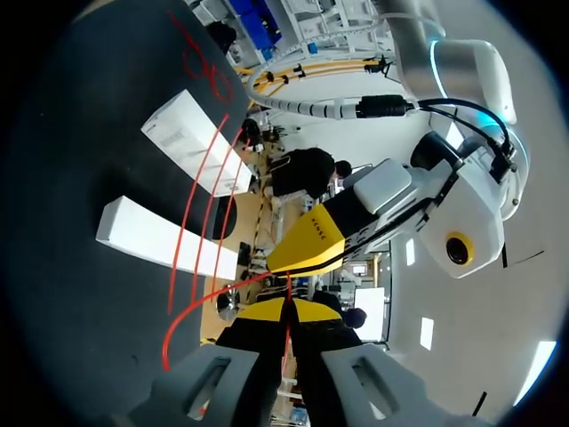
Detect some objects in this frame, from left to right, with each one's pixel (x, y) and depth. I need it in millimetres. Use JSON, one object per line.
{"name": "white rectangular box", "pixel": [133, 225], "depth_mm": 178}
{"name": "white rectangular box", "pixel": [180, 128], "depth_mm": 267}

